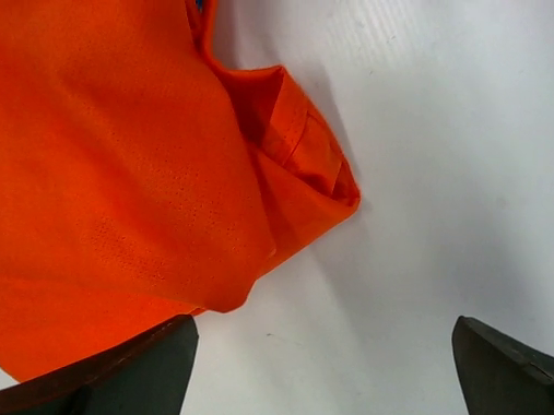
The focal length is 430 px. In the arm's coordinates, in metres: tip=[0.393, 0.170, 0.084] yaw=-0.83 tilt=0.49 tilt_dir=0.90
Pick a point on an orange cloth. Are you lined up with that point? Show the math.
Orange cloth: at (153, 175)
Where the gripper would land: (338, 246)
Error right in the image ≈ -0.055 m
Error up in the image ≈ 0.049 m
Image right, in the arm's axes = (cos(yaw), sin(yaw)) = (cos(-0.83), sin(-0.83)) = (0.675, -0.738)
Image up, in the arm's axes = (-sin(yaw), cos(yaw)) = (0.738, 0.675)
Move = error right · image right + error up · image up = -0.055 · (0.675, -0.738) + 0.049 · (0.738, 0.675) = (-0.001, 0.074) m
Goal = tip + move = (0.393, 0.170) + (-0.001, 0.074) = (0.392, 0.244) m
Distance to move = √((-0.001)² + 0.074²) = 0.074 m
Lined up (within 0.02 m)? 0.074 ≥ 0.02, so no
